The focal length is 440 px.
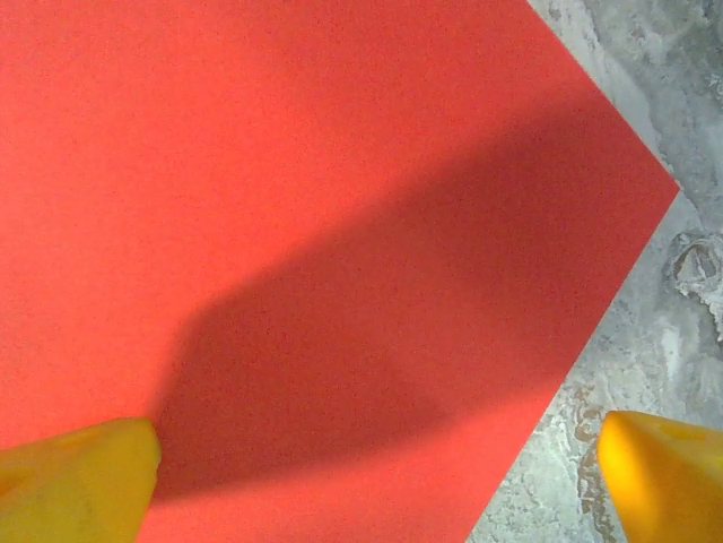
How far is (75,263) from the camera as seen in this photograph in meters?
0.085

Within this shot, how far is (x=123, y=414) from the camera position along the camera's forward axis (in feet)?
0.302

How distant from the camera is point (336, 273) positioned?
0.104 m

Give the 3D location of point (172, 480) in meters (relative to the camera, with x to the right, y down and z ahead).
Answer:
(-0.043, 0.046, 0.097)

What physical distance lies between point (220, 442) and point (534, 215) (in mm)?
98

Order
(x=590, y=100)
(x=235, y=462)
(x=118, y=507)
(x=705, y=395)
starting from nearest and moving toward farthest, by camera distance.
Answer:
1. (x=118, y=507)
2. (x=235, y=462)
3. (x=590, y=100)
4. (x=705, y=395)

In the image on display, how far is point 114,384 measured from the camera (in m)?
0.091

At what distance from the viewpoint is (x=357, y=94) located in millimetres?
100

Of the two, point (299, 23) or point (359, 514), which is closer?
point (299, 23)

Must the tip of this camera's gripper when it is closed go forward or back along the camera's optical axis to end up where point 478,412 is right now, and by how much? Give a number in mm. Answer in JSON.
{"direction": "forward", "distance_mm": 30}

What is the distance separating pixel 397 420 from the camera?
0.113m

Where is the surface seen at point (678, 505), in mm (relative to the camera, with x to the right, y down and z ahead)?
(50, 37, 70)

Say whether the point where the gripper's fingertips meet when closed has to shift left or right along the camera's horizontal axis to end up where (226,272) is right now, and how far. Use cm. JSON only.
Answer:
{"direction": "left", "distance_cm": 3.2}

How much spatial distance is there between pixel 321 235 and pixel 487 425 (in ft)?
0.236

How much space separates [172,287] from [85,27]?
51 millimetres

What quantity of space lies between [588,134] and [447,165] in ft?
0.149

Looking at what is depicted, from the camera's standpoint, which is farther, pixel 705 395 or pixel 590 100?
pixel 705 395

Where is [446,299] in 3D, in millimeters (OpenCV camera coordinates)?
(21, 7, 115)

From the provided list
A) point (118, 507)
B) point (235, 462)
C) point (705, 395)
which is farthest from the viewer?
point (705, 395)

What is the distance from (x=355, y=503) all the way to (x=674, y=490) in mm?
72

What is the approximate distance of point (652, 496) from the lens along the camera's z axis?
77mm

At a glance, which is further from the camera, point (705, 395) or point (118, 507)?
point (705, 395)

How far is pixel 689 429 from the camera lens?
8.0 centimetres

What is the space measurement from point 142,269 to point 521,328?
0.096 meters

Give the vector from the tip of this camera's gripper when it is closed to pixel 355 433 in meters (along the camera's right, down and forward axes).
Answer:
(-0.004, 0.005, 0.017)

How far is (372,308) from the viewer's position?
0.354ft

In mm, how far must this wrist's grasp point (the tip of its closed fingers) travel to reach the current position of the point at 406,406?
22
